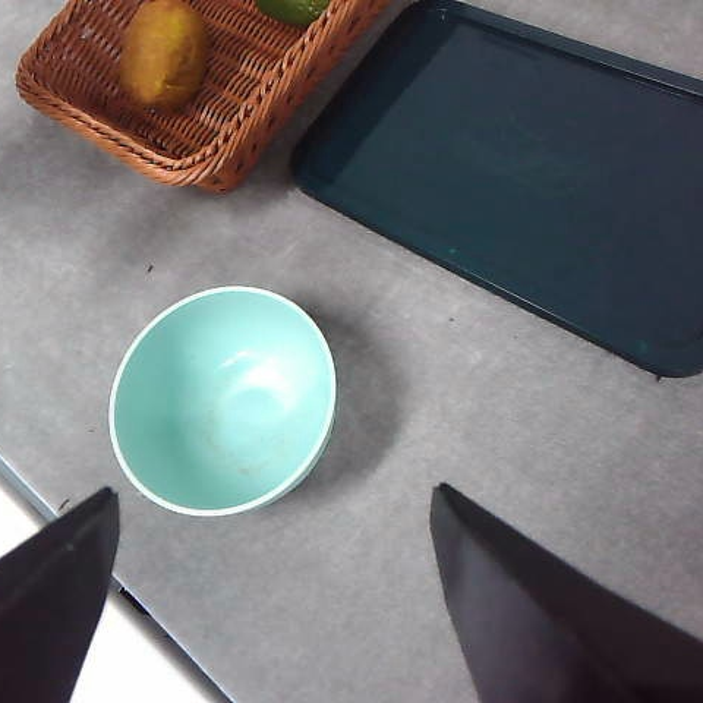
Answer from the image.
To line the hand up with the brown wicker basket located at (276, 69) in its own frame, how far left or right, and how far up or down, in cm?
right by 0.2; up by 8.5

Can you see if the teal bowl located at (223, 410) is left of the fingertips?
Yes.

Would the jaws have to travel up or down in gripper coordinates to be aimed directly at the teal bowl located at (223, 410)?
down

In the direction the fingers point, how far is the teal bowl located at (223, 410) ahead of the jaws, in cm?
23.8

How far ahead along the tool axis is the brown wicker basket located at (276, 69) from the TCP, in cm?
31.4

